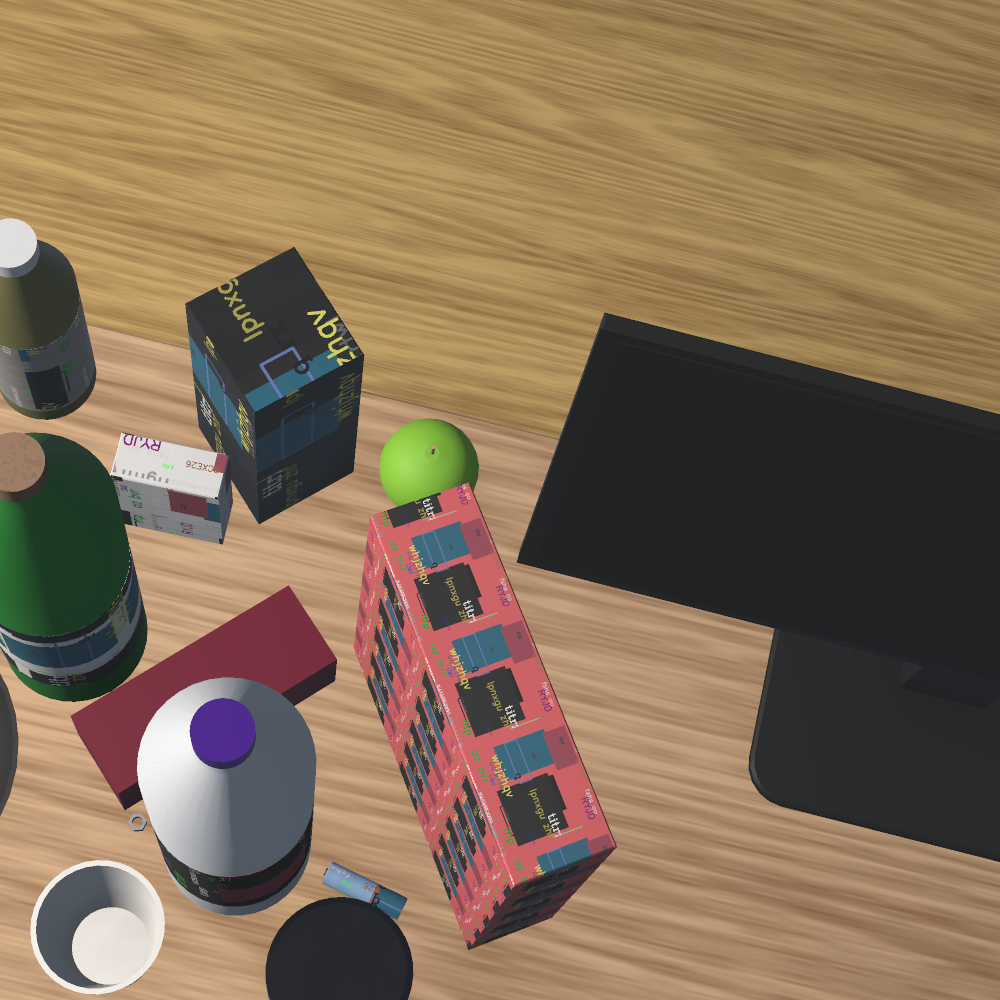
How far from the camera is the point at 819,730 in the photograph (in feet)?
4.270

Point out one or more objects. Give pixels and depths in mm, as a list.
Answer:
- cup (97, 927): 1227 mm
- block (229, 650): 1236 mm

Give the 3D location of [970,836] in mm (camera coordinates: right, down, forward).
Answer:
(289, 207, 1289)

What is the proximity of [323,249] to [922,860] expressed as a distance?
1.325 meters

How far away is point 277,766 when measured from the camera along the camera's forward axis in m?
1.004

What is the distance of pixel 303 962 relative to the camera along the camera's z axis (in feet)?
3.943

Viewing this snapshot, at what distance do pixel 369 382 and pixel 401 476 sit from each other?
3.604ft

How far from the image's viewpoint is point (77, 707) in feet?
4.171

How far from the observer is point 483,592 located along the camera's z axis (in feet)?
3.423

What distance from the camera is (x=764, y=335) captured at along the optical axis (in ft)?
8.009

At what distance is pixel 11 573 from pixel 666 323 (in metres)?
1.479

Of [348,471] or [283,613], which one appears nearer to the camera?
[283,613]

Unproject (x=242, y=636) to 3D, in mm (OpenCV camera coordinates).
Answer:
(-152, 81, 1240)

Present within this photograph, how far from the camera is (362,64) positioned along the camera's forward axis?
2.504 meters

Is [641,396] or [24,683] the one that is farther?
[24,683]

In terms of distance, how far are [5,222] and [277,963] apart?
445 mm

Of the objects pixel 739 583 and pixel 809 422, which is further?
pixel 739 583

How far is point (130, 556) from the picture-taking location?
1.146m
